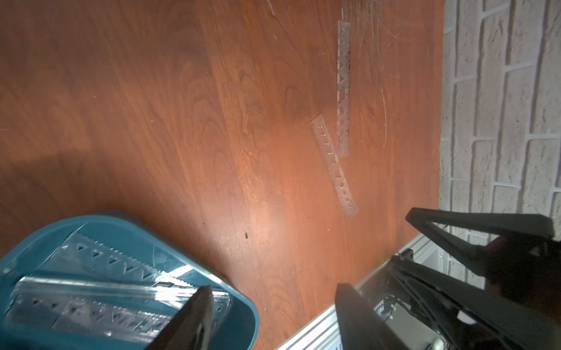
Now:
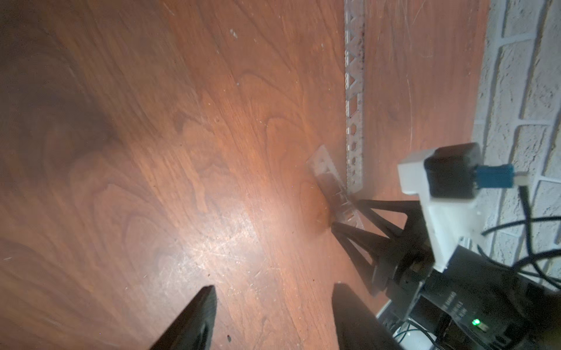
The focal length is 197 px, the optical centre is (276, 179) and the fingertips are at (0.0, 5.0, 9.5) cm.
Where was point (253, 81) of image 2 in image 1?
[282, 64]
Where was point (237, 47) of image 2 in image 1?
[276, 44]
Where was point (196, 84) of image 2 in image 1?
[253, 58]
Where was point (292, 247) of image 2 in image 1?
[296, 182]
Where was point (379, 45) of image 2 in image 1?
[360, 62]
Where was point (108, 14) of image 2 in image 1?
[221, 17]
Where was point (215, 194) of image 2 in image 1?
[253, 124]
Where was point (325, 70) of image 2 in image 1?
[324, 68]
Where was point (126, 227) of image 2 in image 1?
[205, 125]
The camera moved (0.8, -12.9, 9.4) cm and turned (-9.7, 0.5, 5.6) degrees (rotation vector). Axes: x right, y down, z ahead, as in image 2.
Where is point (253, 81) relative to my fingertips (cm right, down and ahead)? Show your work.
Same point in image 1: (282, 64)
Lens distortion: small, but non-square pixels can throw off triangulation
Estimated depth ≈ 16.5 cm
Right of the camera ≈ -2.0 cm
Down from the camera ≈ -7.7 cm
Offset = (right, down, depth) - fingertips = (-2.0, -7.7, 16.5) - (0.0, 5.0, 9.5) = (-2.0, -12.7, 7.0) cm
If I closed now, would that point be between the fingertips? no
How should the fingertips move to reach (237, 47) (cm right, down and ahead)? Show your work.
Same point in image 1: (276, 44)
Lens distortion: small, but non-square pixels can throw off triangulation
Estimated depth ≈ 15.3 cm
Right of the camera ≈ -3.0 cm
Down from the camera ≈ -9.7 cm
Offset = (right, down, depth) - fingertips = (-3.0, -9.7, 15.3) - (0.0, 5.0, 9.5) = (-3.0, -14.7, 5.8) cm
If I closed now, would that point be between the fingertips? no
